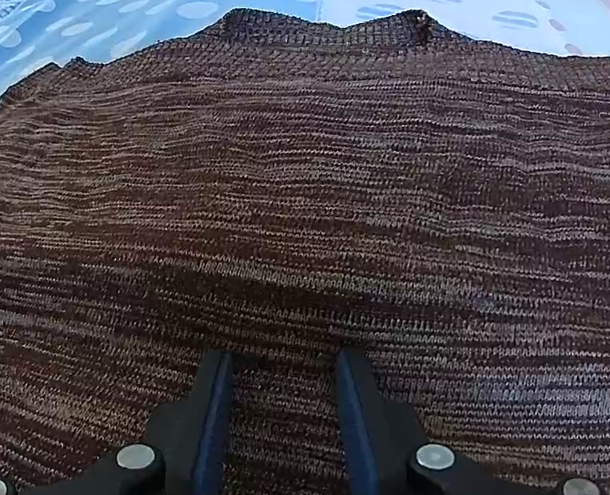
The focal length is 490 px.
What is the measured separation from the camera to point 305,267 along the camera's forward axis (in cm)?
13.0

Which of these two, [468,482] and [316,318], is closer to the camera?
[468,482]

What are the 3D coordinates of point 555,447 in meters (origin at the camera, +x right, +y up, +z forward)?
(0.058, -0.046, 0.096)

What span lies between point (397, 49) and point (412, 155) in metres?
0.096

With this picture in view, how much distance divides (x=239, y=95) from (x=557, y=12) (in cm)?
23.2

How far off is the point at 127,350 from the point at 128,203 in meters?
0.057

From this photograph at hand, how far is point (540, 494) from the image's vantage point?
0.067m

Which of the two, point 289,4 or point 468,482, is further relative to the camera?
point 289,4

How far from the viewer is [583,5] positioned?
283 mm

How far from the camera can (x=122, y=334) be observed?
12.7 cm

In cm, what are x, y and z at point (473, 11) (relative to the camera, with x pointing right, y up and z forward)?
(10.8, 14.8, 27.2)

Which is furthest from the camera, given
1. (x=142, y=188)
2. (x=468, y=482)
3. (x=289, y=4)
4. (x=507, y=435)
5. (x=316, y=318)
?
(x=289, y=4)

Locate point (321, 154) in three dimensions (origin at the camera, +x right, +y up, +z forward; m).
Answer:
(0.006, 0.031, 0.164)

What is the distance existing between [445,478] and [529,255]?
0.080 m

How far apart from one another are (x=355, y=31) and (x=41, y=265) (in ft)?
0.654

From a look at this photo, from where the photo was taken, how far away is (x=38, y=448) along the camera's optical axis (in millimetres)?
106

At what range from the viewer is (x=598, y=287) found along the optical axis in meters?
0.120

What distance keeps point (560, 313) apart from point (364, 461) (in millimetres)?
72

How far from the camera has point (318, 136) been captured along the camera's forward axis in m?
0.171

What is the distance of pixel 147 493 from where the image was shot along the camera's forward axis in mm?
68

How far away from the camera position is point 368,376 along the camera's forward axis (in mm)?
100

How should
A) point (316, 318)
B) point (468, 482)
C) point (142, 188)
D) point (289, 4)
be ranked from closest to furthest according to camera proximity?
point (468, 482) → point (316, 318) → point (142, 188) → point (289, 4)

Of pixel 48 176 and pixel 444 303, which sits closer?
pixel 444 303
